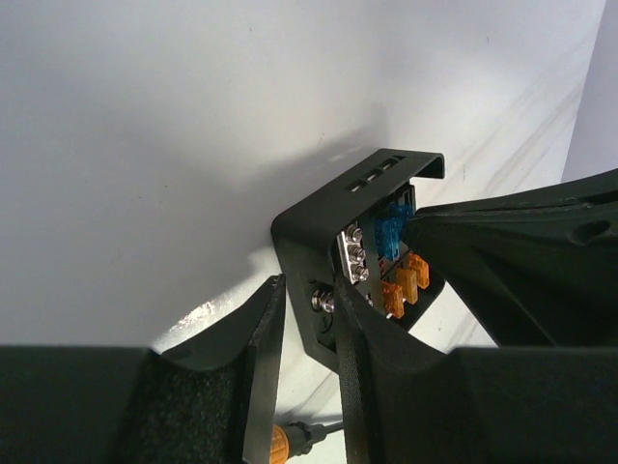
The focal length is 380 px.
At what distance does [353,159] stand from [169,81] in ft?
0.32

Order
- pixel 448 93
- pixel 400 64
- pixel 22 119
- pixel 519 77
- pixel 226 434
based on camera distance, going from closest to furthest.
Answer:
pixel 226 434
pixel 22 119
pixel 400 64
pixel 448 93
pixel 519 77

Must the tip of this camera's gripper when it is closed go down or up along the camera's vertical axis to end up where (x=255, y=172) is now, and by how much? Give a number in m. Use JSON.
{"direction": "up", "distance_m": 0.041}

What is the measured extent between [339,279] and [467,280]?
54 millimetres

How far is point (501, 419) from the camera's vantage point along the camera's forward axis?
0.03 m

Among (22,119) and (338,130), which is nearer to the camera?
(22,119)

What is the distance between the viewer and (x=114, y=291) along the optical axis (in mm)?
116

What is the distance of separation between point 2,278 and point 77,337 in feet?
0.09

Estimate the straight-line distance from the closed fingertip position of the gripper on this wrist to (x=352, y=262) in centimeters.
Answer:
2.5

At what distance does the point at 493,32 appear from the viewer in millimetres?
261

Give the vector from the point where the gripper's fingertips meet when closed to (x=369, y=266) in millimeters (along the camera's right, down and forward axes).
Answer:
(32, -4, 14)

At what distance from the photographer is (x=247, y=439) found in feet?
0.23

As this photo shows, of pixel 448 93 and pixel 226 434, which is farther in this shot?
pixel 448 93

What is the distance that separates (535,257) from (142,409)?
4.81 inches

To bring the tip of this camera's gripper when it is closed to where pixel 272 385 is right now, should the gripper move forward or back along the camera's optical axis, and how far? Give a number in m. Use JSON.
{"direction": "back", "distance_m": 0.039}

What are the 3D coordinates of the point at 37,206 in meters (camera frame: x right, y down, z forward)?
(-0.070, -0.007, 0.097)

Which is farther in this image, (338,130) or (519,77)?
(519,77)

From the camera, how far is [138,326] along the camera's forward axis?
0.12m

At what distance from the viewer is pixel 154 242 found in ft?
0.40

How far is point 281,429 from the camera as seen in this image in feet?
0.57

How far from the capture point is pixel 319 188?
171mm

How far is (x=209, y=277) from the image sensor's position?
0.460 ft

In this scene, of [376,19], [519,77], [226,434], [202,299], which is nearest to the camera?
[226,434]

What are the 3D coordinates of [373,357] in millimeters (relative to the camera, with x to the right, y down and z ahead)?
(12, 23, 71)

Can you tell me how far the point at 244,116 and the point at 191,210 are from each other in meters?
0.04

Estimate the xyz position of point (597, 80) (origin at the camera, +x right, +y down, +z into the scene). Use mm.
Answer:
(387, -206, 503)

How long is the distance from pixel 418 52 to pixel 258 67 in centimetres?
10.8
